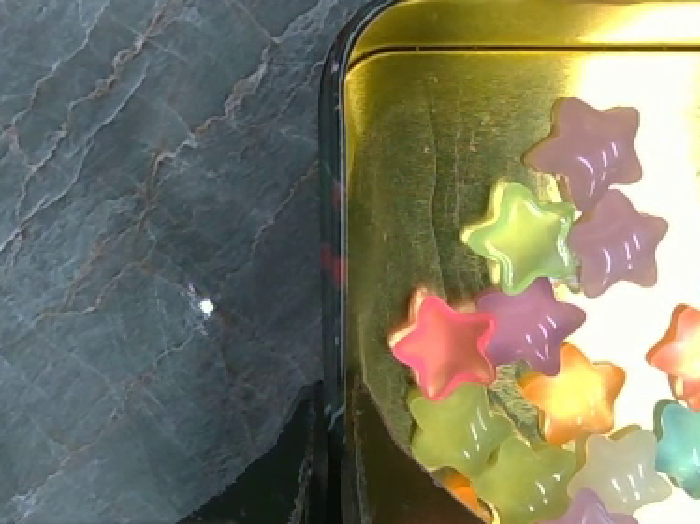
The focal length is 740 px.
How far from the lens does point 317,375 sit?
0.517 feet

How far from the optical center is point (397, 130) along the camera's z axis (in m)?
0.15

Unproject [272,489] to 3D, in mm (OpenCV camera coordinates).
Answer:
(-10, 28, 90)

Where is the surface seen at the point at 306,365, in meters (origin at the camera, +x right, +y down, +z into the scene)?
(-0.009, 0.022, 0.157)

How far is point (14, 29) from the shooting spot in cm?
14.5

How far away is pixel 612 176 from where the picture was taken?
0.15 meters

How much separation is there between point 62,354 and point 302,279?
0.175ft

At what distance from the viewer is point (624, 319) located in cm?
15.4

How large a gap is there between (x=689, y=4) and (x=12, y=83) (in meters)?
0.13

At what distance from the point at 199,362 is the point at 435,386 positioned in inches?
1.98

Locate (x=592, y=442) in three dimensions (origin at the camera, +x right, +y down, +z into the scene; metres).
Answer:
(0.052, 0.039, 0.154)

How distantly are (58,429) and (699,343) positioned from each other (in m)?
0.14

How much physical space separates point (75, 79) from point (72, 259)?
0.04 m

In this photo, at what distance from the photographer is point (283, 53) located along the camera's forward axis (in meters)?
0.15

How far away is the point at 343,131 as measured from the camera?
0.14 metres

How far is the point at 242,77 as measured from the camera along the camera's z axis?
148 millimetres

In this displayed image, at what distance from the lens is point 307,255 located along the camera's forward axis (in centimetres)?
15.4

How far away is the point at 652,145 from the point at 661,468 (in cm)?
6.8
